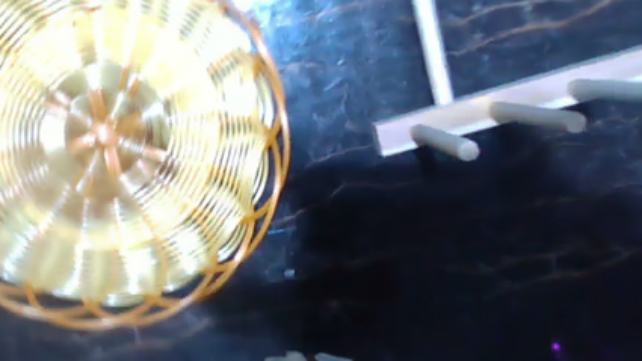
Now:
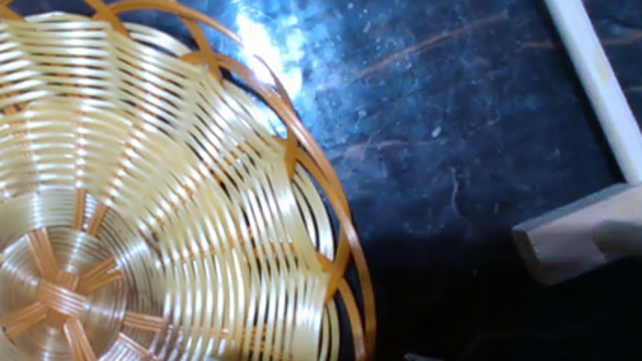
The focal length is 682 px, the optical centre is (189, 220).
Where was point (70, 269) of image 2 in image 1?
[113, 116]
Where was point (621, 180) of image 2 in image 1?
[433, 103]
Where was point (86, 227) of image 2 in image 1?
[126, 91]
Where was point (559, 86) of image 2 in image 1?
[412, 45]
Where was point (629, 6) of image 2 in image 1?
[460, 4]
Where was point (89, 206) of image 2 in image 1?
[130, 78]
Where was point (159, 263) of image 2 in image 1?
[168, 119]
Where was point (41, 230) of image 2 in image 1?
[98, 89]
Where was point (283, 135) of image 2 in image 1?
[253, 52]
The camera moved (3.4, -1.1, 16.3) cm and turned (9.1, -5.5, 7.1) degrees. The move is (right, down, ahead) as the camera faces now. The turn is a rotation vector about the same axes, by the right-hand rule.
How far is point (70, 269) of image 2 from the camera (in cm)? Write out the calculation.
Same point in image 1: (113, 116)
Lens distortion: small
With the camera's turn undone = (113, 116) rotated by (-9.1, 5.5, -7.1) degrees = (174, 231)
Parallax in x = 174 − 70 = 104 px
Pixels from centre = 174 − 189 = -15 px
Depth = (focal length × move right − pixels from centre × move ahead) ÷ parallax = (682 × 3.4 − (-15) × 16.3) ÷ 104 = (2318.8 − (-244.5)) ÷ 104 = 2563.3 ÷ 104 = 24.6 cm
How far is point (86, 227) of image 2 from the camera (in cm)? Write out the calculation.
Same point in image 1: (126, 91)
Lens distortion: small
With the camera's turn undone = (126, 91) rotated by (-9.1, 5.5, -7.1) degrees = (184, 206)
Parallax in x = 184 − 86 = 98 px
Pixels from centre = 184 − 189 = -5 px
Depth = (focal length × move right − pixels from centre × move ahead) ÷ parallax = (682 × 3.4 − (-5) × 16.3) ÷ 98 = (2318.8 − (-81.5)) ÷ 98 = 2400.3 ÷ 98 = 24.5 cm
